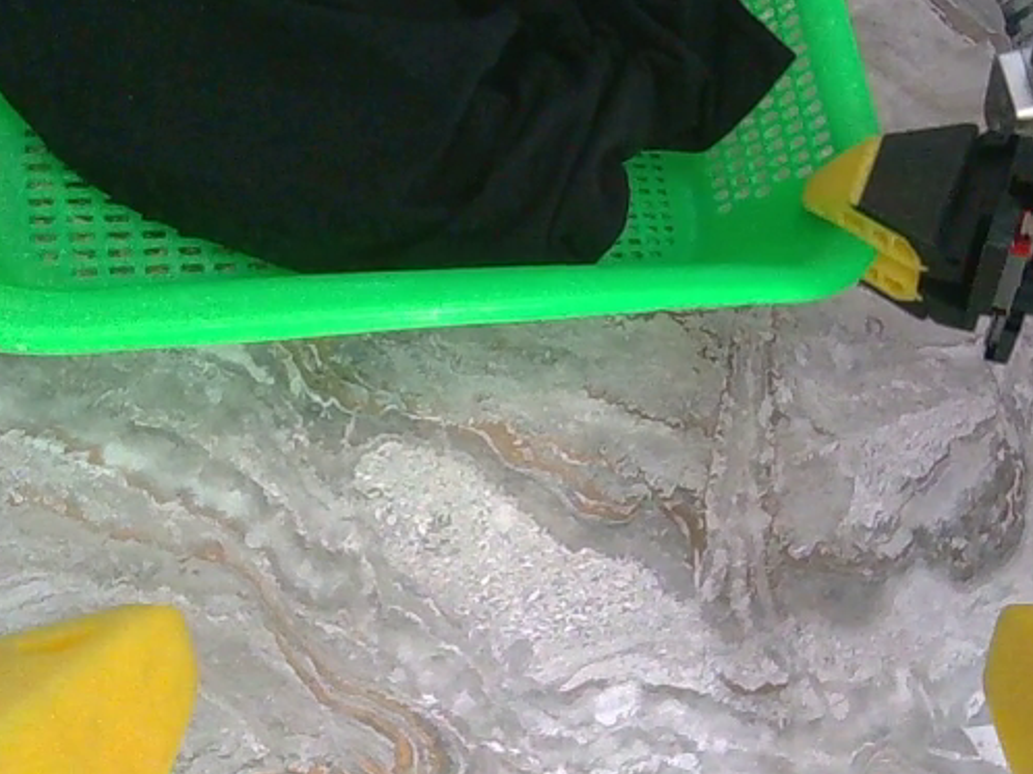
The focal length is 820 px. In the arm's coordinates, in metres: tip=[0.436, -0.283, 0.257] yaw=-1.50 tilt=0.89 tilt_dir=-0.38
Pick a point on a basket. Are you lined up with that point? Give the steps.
Basket: at (422, 293)
Where the gripper would land if it went straight down: (275, 633)
Offset right in the picture ≈ 0.017 m
Offset up in the picture ≈ 0.096 m
Picture right, in the arm's axes = (cos(yaw), sin(yaw)) = (cos(-1.50), sin(-1.50)) = (0.071, -0.997)
Picture up, in the arm's axes = (-sin(yaw), cos(yaw)) = (0.997, 0.071)
Move = offset right × picture right + offset up × picture up = 0.017 × (0.071, -0.997) + 0.096 × (0.997, 0.071) = (0.097, -0.010) m
Target = tip + move = (0.436, -0.283) + (0.097, -0.010) = (0.533, -0.293) m
Length of the move = √(0.097² + (-0.010)²) = 0.098 m
Lined up (within 0.02 m)? 0.098 ≥ 0.02, so no
